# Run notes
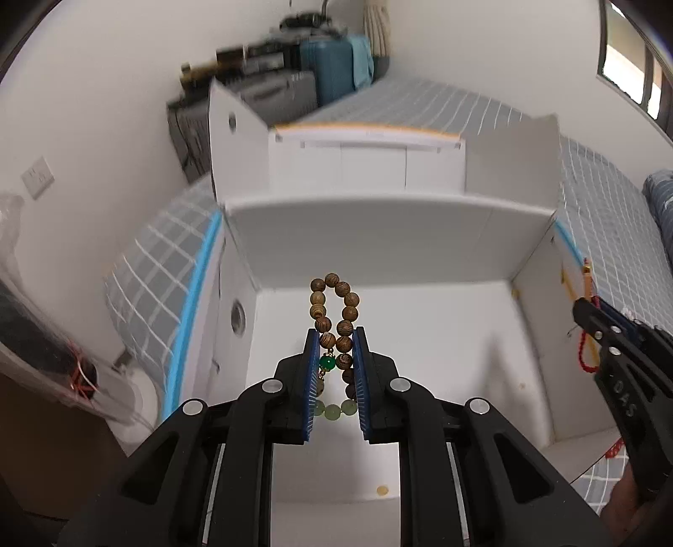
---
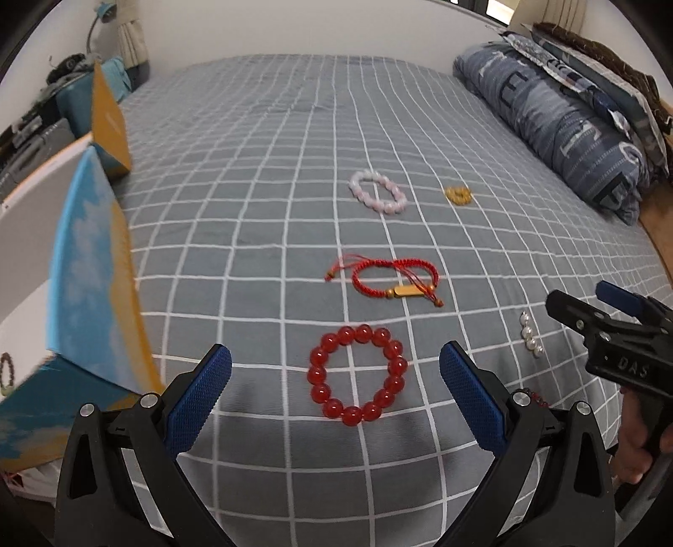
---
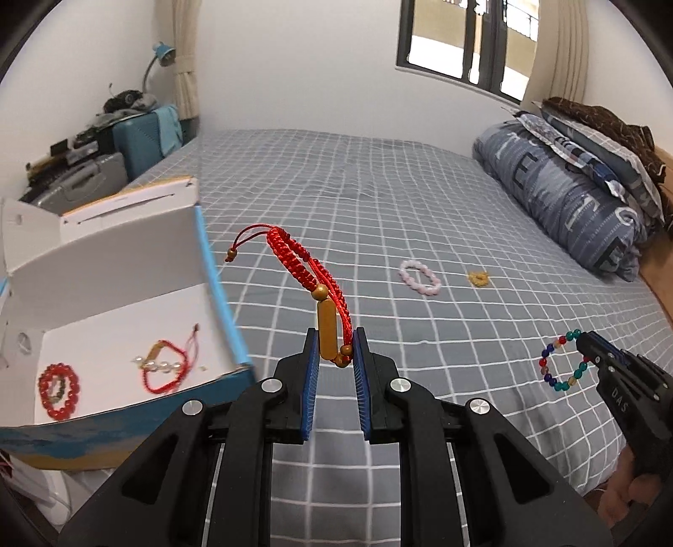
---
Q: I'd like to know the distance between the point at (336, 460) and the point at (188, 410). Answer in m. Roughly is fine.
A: 0.18
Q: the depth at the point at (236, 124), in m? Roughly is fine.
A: 1.07
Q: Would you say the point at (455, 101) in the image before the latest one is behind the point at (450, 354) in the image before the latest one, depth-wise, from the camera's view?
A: Yes.
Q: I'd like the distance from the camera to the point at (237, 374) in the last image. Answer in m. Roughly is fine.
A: 0.13
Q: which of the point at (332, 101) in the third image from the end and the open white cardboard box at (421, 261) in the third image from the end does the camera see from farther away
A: point at (332, 101) in the third image from the end
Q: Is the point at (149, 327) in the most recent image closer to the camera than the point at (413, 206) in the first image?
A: No.
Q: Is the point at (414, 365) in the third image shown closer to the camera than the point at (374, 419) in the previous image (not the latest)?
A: No.
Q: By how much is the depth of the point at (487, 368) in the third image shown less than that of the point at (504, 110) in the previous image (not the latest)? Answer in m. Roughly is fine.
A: 0.36
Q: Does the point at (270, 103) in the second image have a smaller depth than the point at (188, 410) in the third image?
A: No.
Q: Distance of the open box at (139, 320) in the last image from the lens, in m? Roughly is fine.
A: 0.27
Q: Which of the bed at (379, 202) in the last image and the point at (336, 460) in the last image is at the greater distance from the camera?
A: bed at (379, 202) in the last image
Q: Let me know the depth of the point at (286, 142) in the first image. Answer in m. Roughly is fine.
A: 0.38
